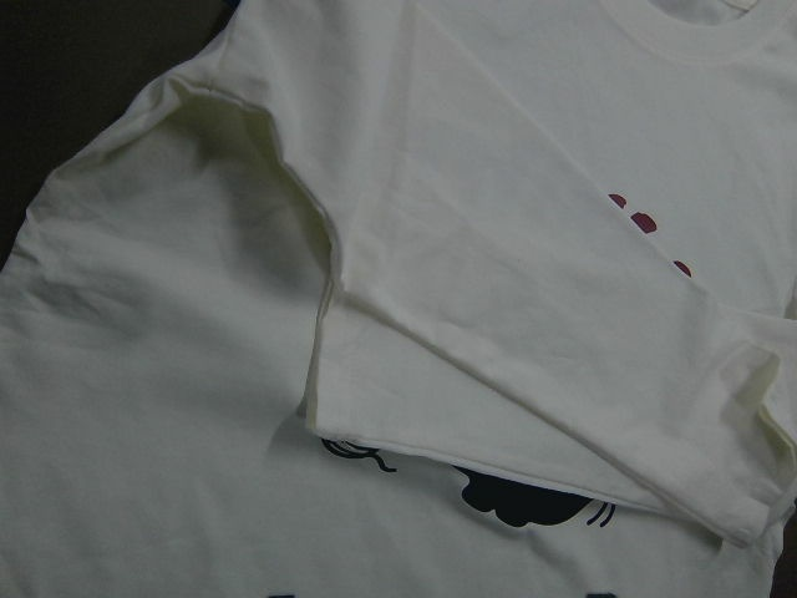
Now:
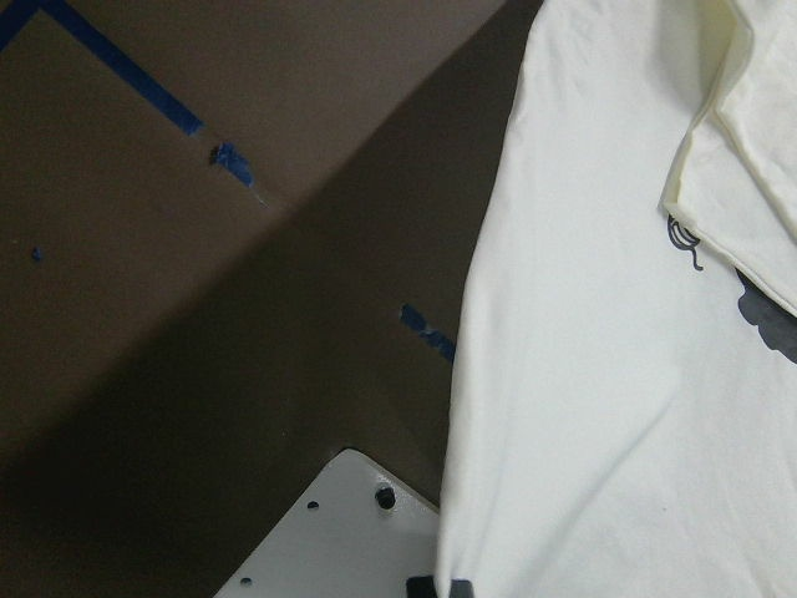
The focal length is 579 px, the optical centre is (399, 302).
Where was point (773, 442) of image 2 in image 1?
out of view
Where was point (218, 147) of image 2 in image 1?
out of view
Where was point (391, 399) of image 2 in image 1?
out of view
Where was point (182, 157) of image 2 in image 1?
out of view
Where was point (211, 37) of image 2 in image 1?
out of view
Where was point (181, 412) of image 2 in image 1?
out of view
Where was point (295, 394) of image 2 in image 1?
out of view
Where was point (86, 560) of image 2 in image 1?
out of view
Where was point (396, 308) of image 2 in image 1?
out of view
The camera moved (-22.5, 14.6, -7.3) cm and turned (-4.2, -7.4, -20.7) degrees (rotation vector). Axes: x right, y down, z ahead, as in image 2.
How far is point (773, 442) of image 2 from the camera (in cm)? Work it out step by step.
Same point in image 1: out of view, so can't triangulate
Depth by eye ≈ 35.5 cm
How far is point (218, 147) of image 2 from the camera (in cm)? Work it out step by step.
Same point in image 1: out of view, so can't triangulate
Depth by eye ≈ 30.2 cm
